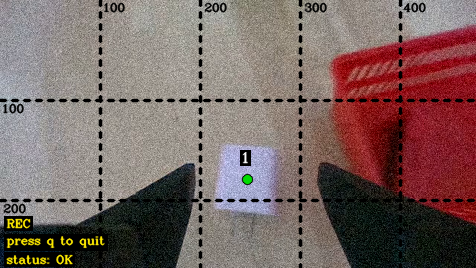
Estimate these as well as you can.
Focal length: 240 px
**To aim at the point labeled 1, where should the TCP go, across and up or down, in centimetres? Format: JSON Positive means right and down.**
{"right_cm": -0.4, "down_cm": 2.8}

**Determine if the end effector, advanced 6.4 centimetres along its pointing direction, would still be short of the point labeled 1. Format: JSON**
{"estimate": false}

